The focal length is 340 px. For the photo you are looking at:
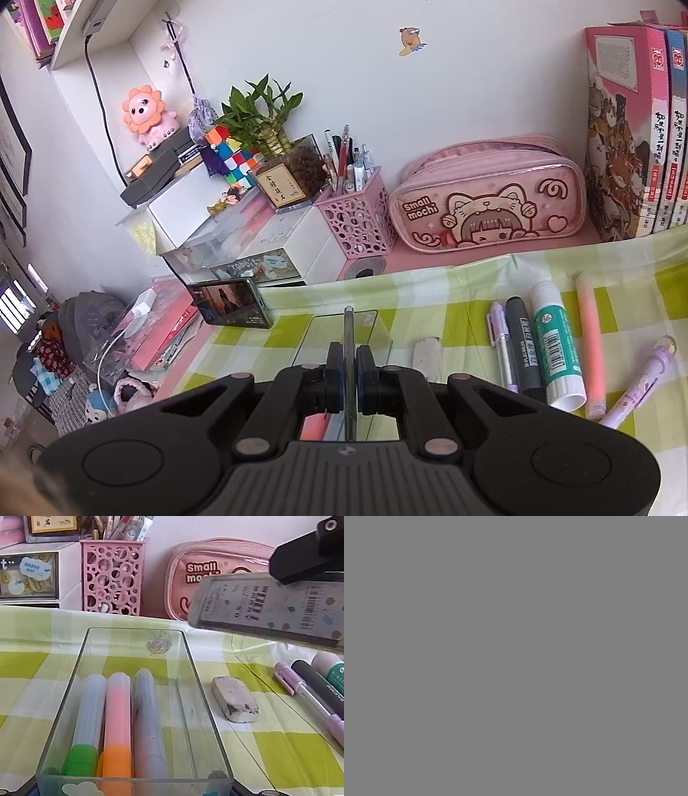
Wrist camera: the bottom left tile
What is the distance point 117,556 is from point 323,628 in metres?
0.291

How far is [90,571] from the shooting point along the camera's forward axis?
14.60 inches

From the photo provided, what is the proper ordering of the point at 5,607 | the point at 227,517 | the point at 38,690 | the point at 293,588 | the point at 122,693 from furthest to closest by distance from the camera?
1. the point at 227,517
2. the point at 5,607
3. the point at 38,690
4. the point at 122,693
5. the point at 293,588

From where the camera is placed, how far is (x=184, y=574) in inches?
14.05

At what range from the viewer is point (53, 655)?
296 millimetres

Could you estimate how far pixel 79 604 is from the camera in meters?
0.374

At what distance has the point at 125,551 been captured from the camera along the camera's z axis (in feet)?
1.198

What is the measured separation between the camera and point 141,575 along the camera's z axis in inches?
14.84

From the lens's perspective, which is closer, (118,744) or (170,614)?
(118,744)

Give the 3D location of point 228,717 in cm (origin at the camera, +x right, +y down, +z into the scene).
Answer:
(3.9, 4.1, 22.5)

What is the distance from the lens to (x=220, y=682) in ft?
0.833

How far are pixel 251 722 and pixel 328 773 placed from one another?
0.214 feet

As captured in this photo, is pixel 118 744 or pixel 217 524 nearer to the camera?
pixel 118 744

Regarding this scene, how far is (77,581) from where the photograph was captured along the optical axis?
1.172 ft

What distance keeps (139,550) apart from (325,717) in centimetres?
25.6

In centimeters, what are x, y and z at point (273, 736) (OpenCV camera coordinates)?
(6.8, 5.2, 21.3)

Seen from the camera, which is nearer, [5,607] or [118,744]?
[118,744]

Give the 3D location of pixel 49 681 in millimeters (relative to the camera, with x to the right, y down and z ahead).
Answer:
(-96, 19, 252)

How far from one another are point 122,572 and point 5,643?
15.3 cm

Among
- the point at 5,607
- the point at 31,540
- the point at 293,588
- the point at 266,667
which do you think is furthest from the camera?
the point at 31,540

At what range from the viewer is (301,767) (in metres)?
0.184

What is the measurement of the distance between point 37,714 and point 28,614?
0.117 metres

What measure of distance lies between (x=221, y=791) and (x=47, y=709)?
0.152 meters
